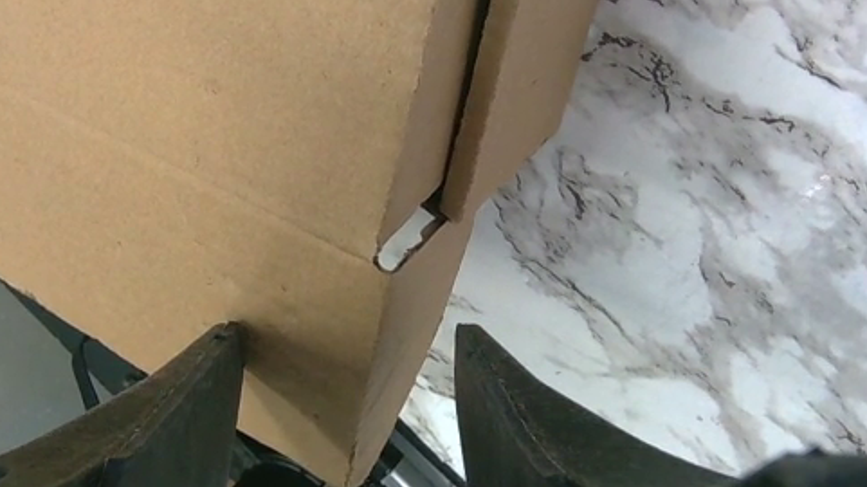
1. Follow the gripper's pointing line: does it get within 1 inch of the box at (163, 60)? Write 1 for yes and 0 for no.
0
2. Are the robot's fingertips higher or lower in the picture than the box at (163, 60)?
lower
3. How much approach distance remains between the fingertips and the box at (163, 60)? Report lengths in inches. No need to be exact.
around 1 inch
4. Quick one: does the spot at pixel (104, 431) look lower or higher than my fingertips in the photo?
lower
